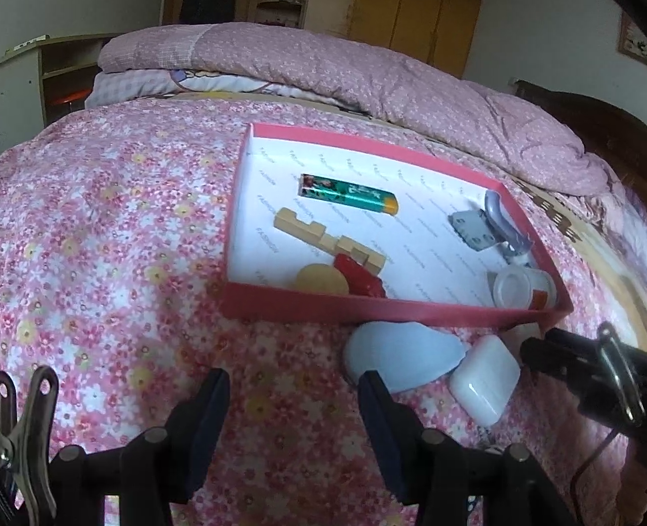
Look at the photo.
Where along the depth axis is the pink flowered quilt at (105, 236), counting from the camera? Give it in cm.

around 16.8 cm

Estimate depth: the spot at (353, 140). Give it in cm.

around 26.8 cm

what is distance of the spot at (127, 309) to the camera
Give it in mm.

around 142 mm

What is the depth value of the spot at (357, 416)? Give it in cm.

around 13.9 cm

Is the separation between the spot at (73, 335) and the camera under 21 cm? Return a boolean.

true

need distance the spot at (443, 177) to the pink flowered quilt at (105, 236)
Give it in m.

around 0.315 m

